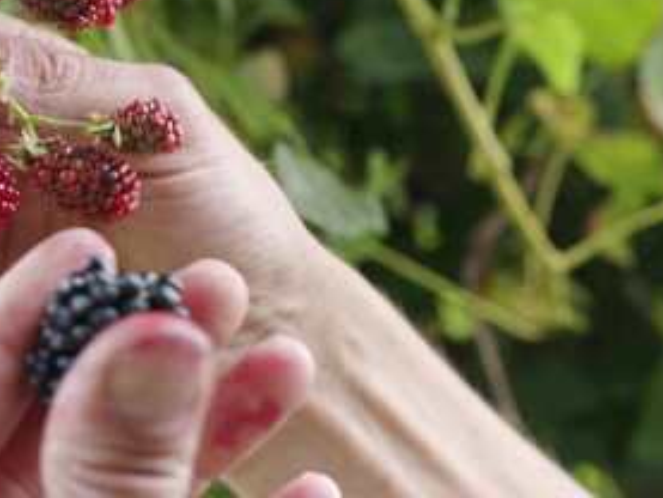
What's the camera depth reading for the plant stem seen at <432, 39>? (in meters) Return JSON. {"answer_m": 0.776}
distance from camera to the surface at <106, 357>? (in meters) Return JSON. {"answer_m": 0.338}
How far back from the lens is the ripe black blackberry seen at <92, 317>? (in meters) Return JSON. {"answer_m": 0.368}
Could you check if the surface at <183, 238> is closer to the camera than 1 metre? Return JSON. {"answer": true}
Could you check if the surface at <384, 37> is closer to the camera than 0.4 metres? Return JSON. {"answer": false}
